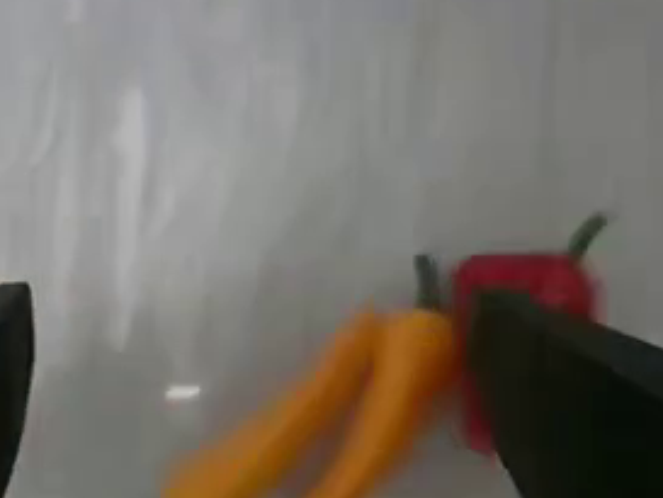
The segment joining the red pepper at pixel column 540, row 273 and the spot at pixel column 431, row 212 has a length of 28 millimetres.
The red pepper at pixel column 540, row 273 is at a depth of 143 millimetres.
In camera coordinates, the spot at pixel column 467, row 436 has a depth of 151 millimetres.
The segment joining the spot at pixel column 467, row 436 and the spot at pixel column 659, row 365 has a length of 69 millimetres.
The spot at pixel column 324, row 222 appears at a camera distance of 162 millimetres.
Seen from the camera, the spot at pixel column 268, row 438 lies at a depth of 145 millimetres.
